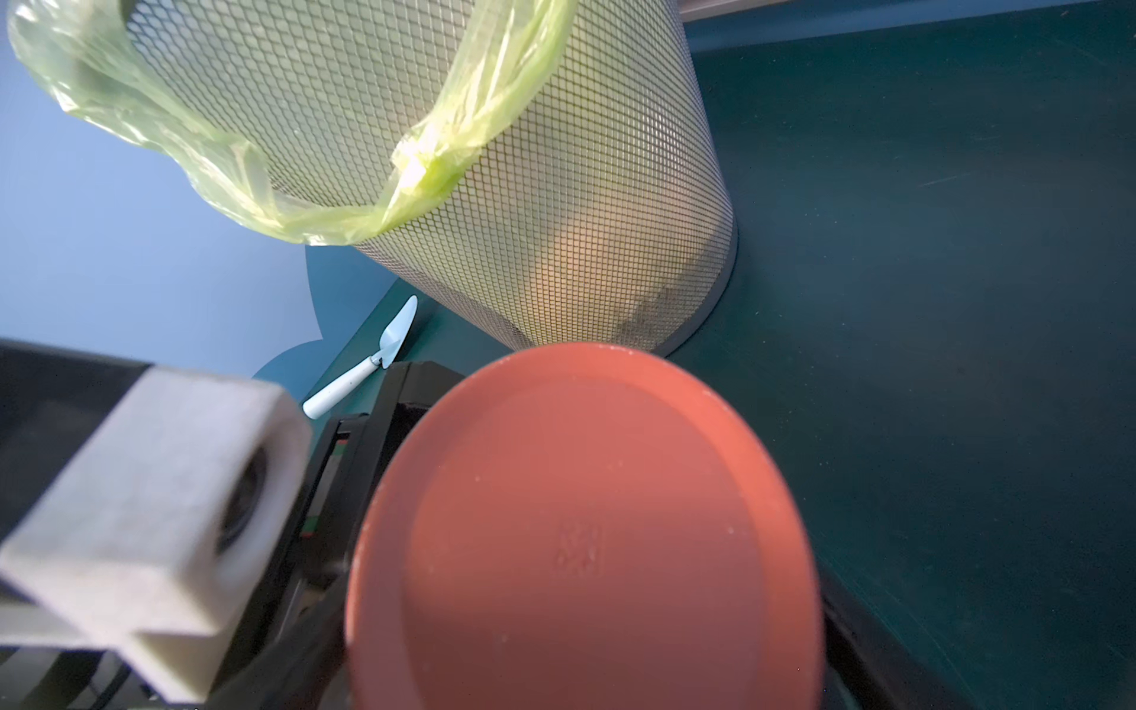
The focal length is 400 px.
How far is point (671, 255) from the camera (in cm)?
24.3
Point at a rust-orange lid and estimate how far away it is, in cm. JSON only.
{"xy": [586, 558], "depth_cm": 6.6}
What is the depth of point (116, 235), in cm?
48.1
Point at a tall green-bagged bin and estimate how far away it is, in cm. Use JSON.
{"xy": [487, 139], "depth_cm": 13.8}
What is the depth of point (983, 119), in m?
0.24
